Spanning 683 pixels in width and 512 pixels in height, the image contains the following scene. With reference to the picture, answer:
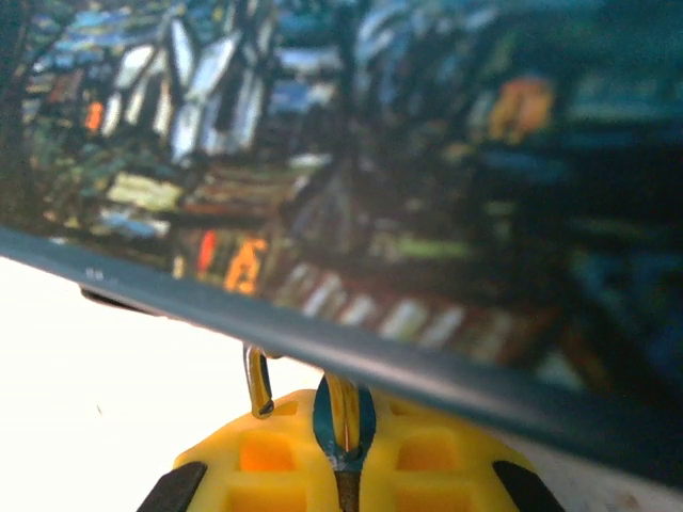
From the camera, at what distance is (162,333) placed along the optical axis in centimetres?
13.6

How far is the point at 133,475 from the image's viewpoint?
130 millimetres

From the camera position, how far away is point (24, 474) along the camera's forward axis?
0.156 metres

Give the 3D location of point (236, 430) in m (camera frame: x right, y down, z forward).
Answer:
(-0.019, 0.030, 0.073)

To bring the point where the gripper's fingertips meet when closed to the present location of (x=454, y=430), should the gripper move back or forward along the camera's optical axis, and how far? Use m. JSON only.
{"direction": "back", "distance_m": 0.022}

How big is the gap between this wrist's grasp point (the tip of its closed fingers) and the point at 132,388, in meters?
0.085

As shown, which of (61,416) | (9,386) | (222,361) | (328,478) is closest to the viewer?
(328,478)

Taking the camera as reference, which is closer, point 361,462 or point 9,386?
point 361,462

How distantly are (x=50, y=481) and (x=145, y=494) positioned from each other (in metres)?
0.050

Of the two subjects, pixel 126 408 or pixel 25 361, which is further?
pixel 25 361

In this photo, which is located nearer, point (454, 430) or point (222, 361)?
point (454, 430)

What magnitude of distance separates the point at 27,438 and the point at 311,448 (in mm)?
153

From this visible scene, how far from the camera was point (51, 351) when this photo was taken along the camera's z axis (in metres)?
0.164

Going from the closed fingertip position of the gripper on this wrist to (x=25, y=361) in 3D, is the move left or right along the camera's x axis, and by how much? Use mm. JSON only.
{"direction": "left", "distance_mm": 133}

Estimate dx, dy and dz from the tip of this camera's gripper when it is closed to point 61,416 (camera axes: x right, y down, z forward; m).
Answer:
(-0.106, 0.023, 0.060)

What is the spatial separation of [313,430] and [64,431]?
12.7 centimetres

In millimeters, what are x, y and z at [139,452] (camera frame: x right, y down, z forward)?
(-64, 61, 131)

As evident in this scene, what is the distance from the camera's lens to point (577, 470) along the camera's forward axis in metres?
0.077

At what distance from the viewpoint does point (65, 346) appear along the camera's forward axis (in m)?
0.160

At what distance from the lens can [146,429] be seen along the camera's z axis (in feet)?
0.430

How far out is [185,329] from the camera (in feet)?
0.432

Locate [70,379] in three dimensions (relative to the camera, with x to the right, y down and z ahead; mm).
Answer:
(-102, 44, 155)

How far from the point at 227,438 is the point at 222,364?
0.177 feet

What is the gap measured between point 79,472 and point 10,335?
0.079m

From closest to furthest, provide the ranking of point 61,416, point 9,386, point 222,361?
point 222,361
point 61,416
point 9,386

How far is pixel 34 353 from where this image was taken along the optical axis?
16.9 centimetres
